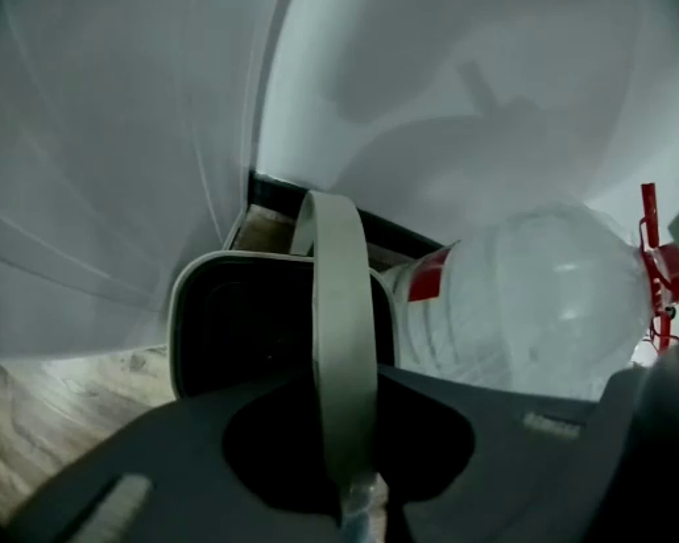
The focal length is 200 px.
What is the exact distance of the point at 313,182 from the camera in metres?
0.31

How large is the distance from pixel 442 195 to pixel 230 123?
0.32m

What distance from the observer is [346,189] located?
0.32 meters

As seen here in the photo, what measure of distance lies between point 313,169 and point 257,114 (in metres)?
0.11

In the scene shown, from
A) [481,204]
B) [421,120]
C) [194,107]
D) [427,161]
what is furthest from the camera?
[481,204]

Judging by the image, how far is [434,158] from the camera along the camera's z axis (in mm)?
239

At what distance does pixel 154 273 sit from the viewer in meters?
0.13

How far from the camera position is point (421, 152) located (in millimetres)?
233

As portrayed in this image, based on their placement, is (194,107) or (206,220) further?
(206,220)

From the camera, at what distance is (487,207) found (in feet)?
1.01

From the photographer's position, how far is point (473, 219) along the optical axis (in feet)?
1.14

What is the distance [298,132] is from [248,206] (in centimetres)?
17.6

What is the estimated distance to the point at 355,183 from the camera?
12.05 inches

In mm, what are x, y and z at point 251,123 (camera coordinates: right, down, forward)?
(-95, -158, 171)

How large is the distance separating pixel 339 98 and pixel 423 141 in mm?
119

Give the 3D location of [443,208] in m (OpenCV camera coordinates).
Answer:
(0.193, -0.115, 0.332)

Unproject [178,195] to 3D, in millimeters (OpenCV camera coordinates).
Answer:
(-120, -55, 118)

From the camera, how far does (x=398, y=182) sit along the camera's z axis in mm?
291

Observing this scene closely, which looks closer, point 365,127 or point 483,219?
point 365,127

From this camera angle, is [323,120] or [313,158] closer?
[323,120]

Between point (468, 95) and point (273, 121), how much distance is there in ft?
0.77

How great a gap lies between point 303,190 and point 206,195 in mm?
189

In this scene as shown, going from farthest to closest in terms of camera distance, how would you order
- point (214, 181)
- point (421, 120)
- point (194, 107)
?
1. point (421, 120)
2. point (214, 181)
3. point (194, 107)
